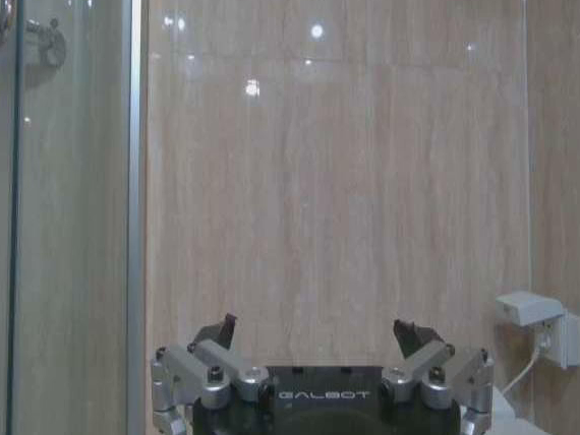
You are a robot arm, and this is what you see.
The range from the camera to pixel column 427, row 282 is 0.89 metres.
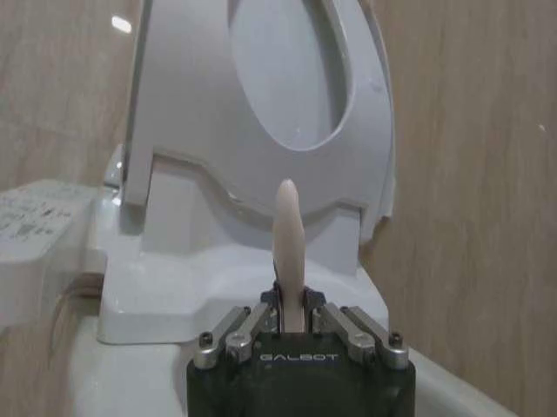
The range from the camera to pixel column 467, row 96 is 0.64 metres.
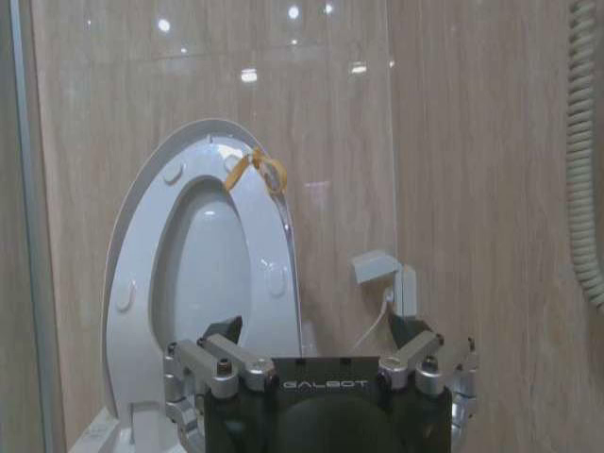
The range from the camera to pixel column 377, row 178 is 0.93 metres.
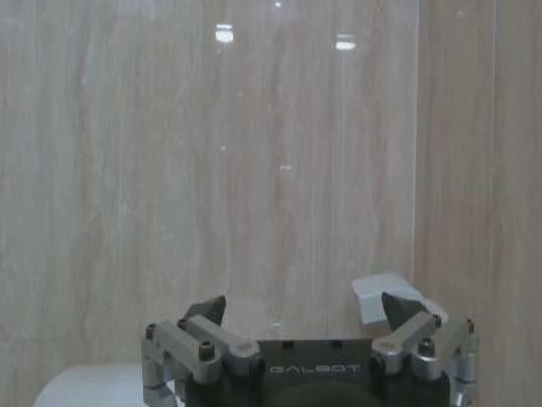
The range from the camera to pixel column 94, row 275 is 0.70 metres.
